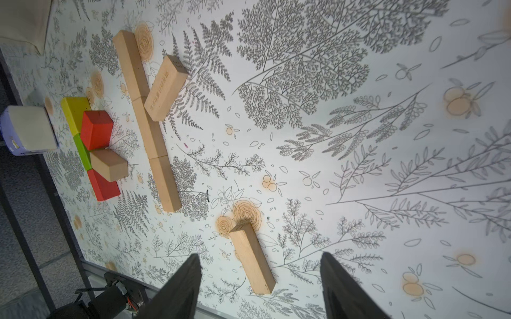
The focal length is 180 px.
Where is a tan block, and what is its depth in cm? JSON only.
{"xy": [173, 74], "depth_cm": 19.5}
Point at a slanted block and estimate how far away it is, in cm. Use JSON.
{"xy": [109, 164], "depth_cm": 29.4}
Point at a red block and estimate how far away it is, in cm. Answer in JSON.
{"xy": [96, 122], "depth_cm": 28.6}
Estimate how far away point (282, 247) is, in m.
0.195
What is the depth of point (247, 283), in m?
0.235
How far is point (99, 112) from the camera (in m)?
0.297
